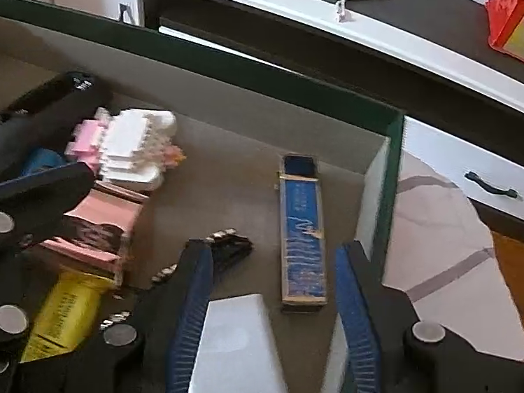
From the viewpoint of the camera, is the narrow blue box located at (303,233) to the right or left of the green-rimmed open box located at (209,64)?
a. left
b. right

b. right

Is the 40 mm finger gap too small to fit the narrow blue box located at (303,233)?
a. No
b. Yes

a. No

Across the image, toward the yellow pack, which way does the narrow blue box located at (303,233) need to go? Left or right?
a. left
b. right

a. left

